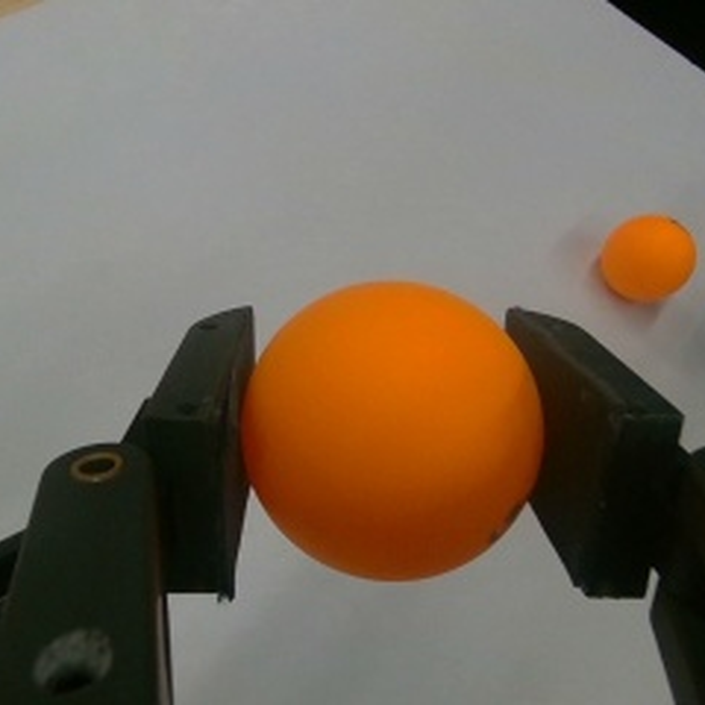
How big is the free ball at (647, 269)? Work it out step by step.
True size ≈ 4.0 cm
Endpoints: (647, 215), (647, 304)
Size in the image = 304 − 215 = 89 px
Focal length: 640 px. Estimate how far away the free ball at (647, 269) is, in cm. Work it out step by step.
Depth = focal length × true size / size in the image = 640 × 4.0 / 89 = 28.8 cm
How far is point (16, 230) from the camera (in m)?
0.24
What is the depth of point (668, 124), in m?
0.39
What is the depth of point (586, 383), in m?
0.08
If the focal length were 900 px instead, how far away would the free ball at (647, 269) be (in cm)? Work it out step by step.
Depth = focal length × true size / size in the image = 900 × 4.0 / 89 = 40.4 cm
